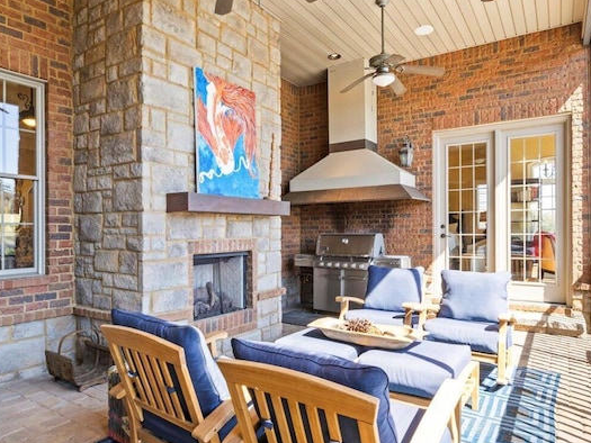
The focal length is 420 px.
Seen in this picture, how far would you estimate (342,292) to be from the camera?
608cm

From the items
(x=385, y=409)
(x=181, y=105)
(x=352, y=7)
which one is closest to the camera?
(x=385, y=409)

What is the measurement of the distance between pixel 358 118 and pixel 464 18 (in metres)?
1.87

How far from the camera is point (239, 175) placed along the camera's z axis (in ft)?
14.0

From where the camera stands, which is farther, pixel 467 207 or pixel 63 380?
pixel 467 207

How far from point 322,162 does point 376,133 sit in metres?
0.98

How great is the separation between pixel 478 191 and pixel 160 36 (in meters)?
4.57

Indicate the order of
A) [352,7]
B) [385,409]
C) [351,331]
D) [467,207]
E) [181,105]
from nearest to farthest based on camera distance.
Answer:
[385,409] → [351,331] → [181,105] → [352,7] → [467,207]

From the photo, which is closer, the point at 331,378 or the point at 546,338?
the point at 331,378

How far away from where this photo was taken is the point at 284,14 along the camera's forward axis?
4.82 metres

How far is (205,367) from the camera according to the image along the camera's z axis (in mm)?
1831

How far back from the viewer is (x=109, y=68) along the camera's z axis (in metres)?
3.65

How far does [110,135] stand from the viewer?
3.63 m

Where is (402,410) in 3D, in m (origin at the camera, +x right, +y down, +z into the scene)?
(0.49, 0.86, 1.91)

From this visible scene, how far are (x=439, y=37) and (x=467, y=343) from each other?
397cm

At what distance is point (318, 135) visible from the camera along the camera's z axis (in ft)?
23.5

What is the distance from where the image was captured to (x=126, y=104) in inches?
138

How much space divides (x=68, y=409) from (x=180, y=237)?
60.2 inches

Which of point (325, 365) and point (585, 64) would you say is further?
point (585, 64)

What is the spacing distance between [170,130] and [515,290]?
4823 millimetres

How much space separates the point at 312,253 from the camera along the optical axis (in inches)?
279

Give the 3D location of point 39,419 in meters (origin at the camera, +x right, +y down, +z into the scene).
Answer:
(-1.69, 1.31, 2.73)

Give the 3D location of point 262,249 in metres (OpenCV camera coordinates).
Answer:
(-0.37, 0.31, 4.69)
